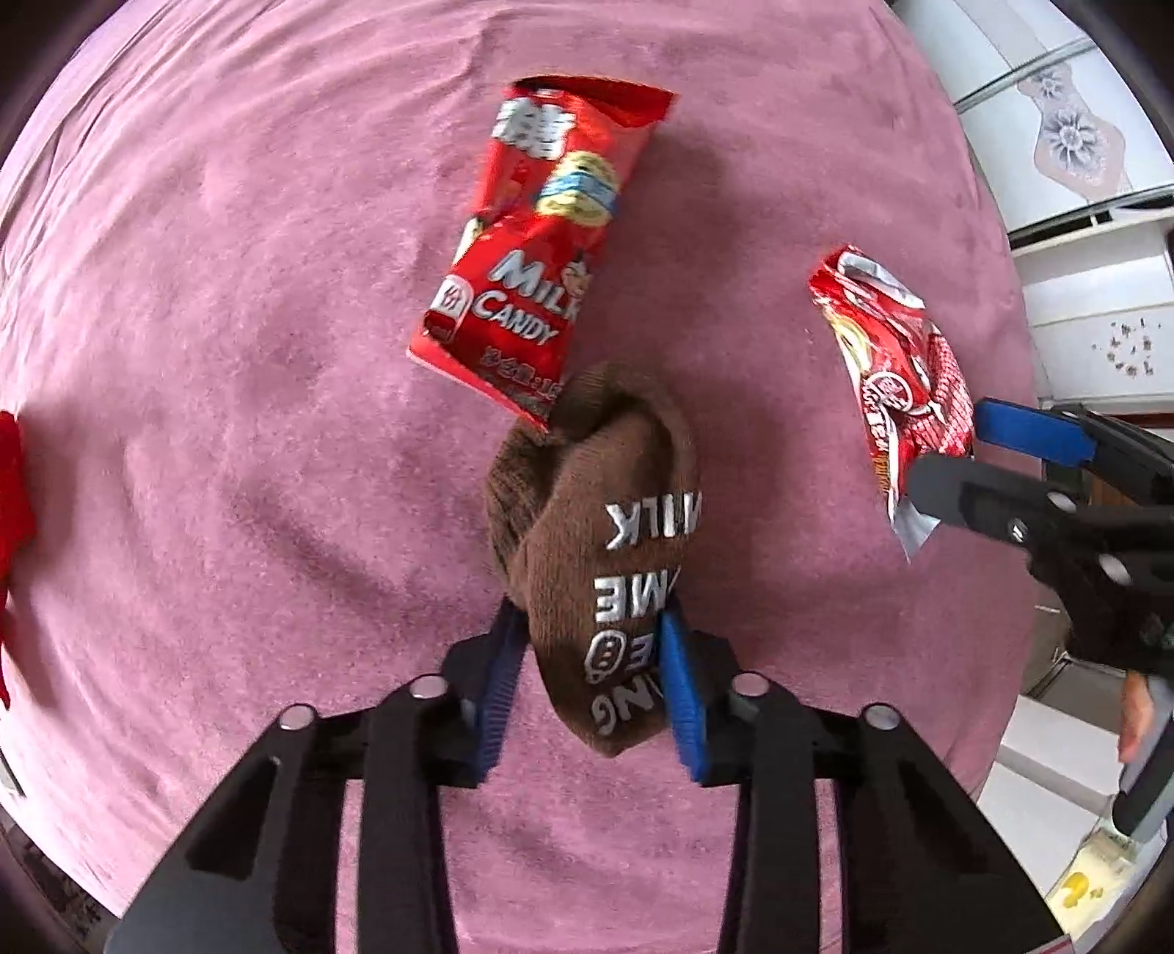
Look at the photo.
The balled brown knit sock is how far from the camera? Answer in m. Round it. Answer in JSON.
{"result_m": 0.10}
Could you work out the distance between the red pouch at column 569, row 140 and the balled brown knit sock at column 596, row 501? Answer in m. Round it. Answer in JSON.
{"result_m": 0.09}
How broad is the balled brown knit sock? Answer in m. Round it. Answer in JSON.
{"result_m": 0.05}
